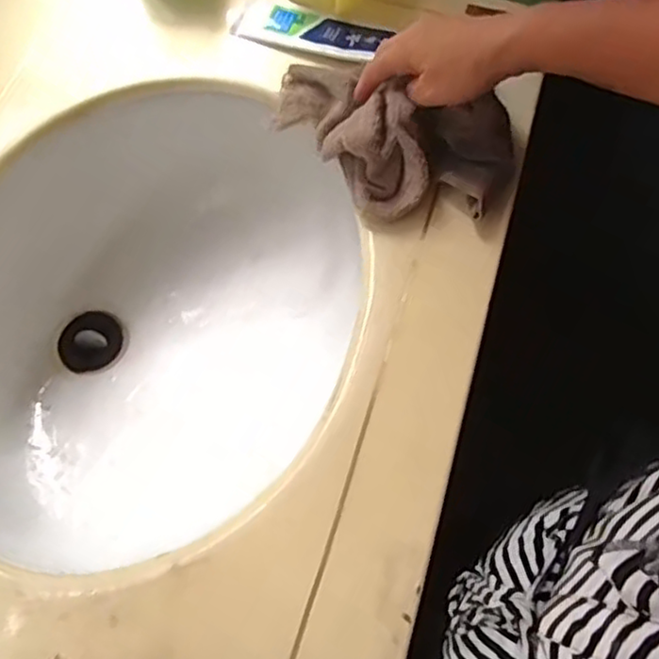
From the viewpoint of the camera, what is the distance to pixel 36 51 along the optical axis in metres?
0.688

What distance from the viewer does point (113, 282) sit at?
2.243 ft

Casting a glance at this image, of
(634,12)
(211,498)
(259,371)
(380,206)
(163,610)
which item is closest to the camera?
(634,12)

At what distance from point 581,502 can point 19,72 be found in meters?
0.663

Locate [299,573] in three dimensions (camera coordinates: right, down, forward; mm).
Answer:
(-18, 147, 416)

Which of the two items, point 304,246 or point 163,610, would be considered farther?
point 304,246

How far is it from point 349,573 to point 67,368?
0.384m

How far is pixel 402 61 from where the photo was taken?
465 millimetres

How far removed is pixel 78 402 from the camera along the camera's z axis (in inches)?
25.45

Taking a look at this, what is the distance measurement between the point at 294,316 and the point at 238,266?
0.267ft

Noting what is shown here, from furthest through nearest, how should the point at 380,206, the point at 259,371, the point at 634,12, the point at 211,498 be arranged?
the point at 259,371 → the point at 211,498 → the point at 380,206 → the point at 634,12

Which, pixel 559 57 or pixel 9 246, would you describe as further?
pixel 9 246

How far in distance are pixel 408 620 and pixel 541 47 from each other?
35.2cm

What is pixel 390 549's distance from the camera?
1.376ft

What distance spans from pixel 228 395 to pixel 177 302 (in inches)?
4.52

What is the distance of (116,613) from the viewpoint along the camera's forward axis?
0.416 m

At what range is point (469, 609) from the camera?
0.397 metres

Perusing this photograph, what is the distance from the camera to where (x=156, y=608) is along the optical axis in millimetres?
415

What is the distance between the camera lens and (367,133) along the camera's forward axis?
488mm

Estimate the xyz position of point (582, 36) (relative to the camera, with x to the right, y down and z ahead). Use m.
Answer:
(0.146, -0.170, 0.379)

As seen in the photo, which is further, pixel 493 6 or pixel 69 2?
pixel 69 2

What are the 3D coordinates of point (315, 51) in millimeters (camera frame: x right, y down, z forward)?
(-12, -239, 571)

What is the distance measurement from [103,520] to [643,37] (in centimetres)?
52.5
